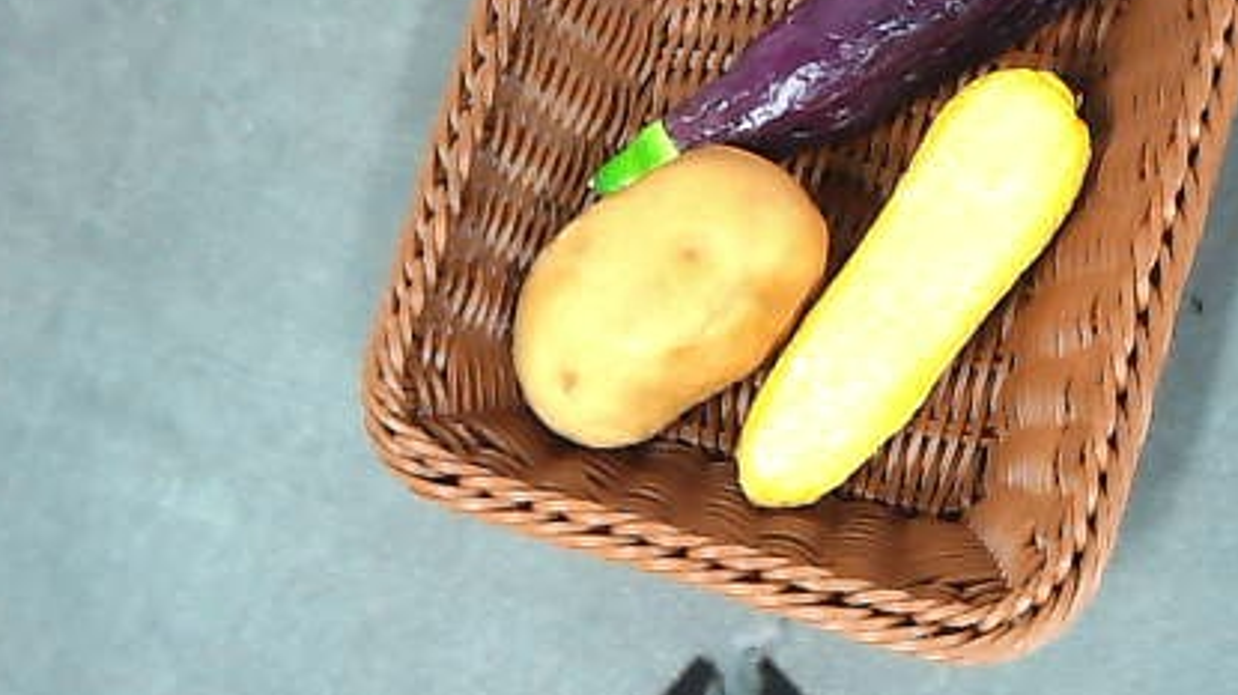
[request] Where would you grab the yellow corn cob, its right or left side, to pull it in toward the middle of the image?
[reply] Left
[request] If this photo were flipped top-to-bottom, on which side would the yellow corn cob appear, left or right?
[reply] Right
